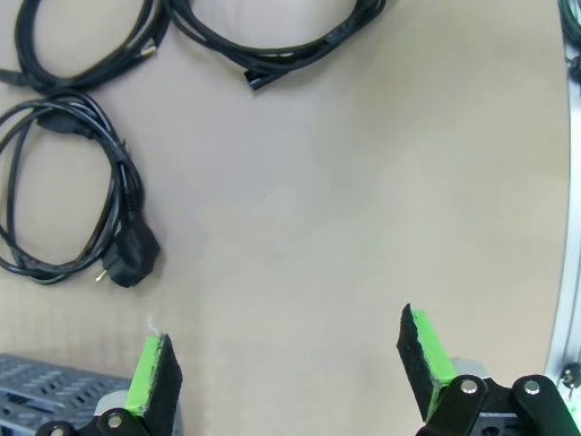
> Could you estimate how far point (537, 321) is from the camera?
Around 29.4 cm.
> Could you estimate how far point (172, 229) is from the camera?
Around 30.2 cm.
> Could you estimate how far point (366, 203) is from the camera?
Around 29.9 cm.
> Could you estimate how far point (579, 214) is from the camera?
Around 43.3 cm.
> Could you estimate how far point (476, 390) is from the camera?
Around 8.9 cm.
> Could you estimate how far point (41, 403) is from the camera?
Around 22.3 cm.
